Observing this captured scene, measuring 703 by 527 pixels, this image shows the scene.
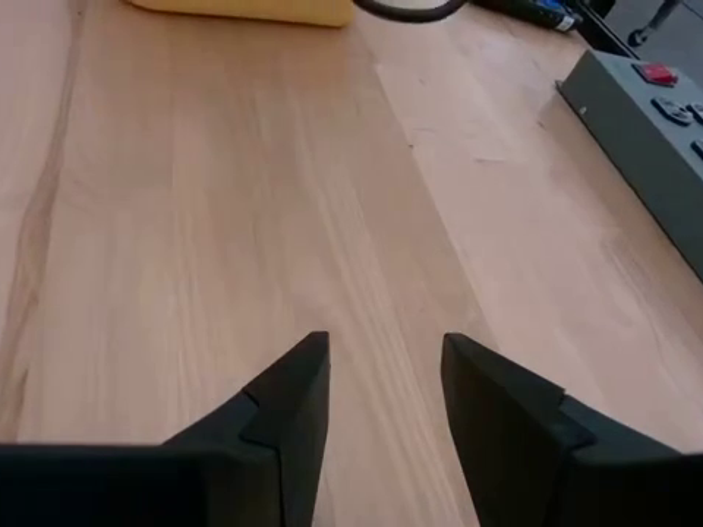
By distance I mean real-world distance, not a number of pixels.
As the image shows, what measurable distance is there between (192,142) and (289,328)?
0.116 m

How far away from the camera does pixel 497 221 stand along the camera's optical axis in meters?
0.279

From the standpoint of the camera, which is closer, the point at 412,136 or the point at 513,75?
the point at 412,136

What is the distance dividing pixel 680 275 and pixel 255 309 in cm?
27.3

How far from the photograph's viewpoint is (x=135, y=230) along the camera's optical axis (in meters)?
0.199

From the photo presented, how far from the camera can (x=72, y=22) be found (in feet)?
0.886

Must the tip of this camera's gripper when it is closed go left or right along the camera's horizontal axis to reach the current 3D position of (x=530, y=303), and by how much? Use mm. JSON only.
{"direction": "right", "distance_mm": 84}

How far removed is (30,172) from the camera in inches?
7.88

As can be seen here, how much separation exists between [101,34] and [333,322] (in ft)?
0.728

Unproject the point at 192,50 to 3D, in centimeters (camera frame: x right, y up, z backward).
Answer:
(-9.8, 13.1, -29.0)

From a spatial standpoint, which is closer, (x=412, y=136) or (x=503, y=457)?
(x=503, y=457)

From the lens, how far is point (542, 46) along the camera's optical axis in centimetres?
47.4

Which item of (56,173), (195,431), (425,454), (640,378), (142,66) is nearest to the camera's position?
(195,431)

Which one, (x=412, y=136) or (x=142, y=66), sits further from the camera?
(x=412, y=136)

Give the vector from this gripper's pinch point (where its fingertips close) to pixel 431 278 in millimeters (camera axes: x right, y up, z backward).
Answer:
(31, 11, -125)

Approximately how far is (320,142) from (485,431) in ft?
0.723

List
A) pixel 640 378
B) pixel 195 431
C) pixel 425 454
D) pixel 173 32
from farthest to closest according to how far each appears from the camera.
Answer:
pixel 173 32, pixel 640 378, pixel 425 454, pixel 195 431

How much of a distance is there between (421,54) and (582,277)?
22.0 cm

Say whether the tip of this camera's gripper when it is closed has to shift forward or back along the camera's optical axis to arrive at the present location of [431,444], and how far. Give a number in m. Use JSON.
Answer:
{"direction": "forward", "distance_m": 0.072}

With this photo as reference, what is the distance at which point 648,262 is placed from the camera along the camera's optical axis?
301 mm

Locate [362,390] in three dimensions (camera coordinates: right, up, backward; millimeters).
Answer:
(4, -50, -187)

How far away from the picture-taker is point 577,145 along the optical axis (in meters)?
0.368

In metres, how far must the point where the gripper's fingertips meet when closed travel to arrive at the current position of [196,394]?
0.089

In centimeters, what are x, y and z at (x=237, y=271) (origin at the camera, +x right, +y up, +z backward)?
(-4.9, -0.3, -20.2)

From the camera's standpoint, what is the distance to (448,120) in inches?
13.08

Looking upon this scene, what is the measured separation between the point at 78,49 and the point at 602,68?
0.372 metres

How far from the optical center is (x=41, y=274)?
0.174 m
